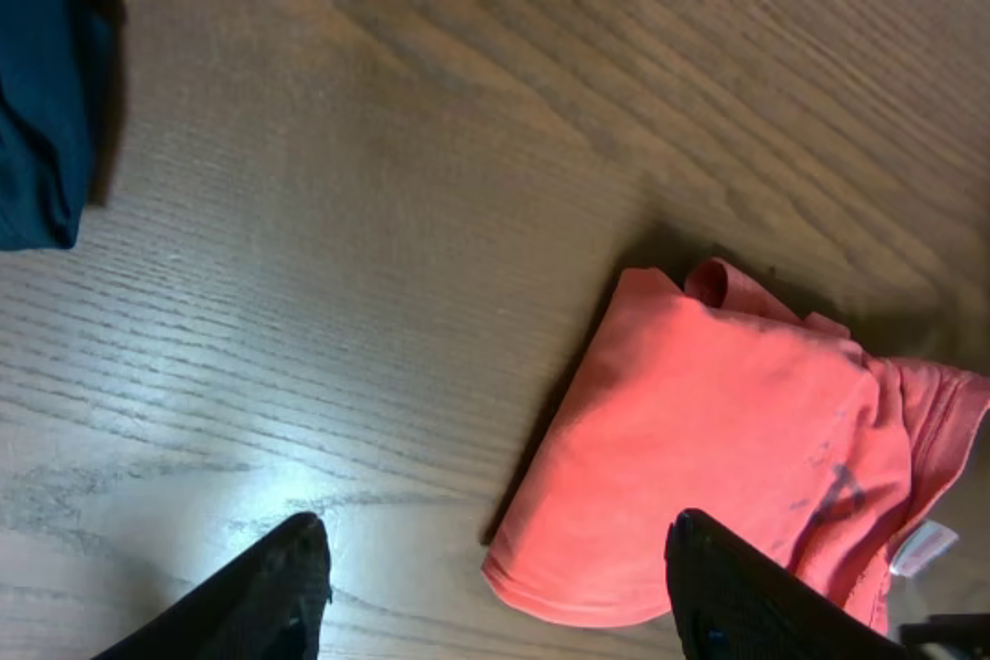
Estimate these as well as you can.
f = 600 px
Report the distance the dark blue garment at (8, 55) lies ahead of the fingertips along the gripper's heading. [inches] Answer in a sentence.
It's 4.6 in.

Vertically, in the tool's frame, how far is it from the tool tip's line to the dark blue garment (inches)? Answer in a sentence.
Nudge it 2.7 in up.

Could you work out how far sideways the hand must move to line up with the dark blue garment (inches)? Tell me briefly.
About 5.6 in to the left, I think.

